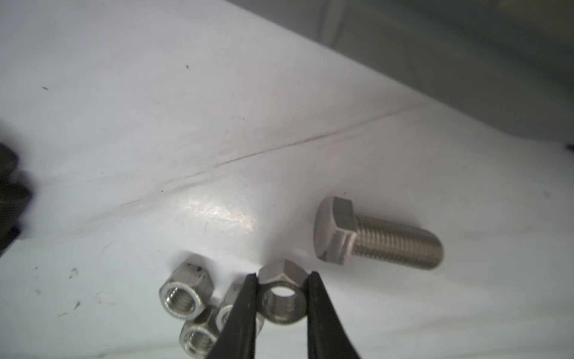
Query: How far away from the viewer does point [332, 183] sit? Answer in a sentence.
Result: The picture puts point [332, 183] at a depth of 92 millimetres.
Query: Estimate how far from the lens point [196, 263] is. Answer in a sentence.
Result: The estimated depth of point [196, 263] from the camera is 112 millimetres.
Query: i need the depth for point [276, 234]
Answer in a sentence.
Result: Relative to the camera, point [276, 234] sits at a depth of 102 millimetres.
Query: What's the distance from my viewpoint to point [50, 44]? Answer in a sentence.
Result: Relative to the camera, point [50, 44] sits at a depth of 92 millimetres.
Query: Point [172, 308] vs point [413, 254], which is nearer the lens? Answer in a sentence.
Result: Comparing how far point [172, 308] and point [413, 254] are from the camera, the nearer is point [413, 254].
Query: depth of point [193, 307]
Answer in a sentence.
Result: Point [193, 307] appears at a camera distance of 108 millimetres.
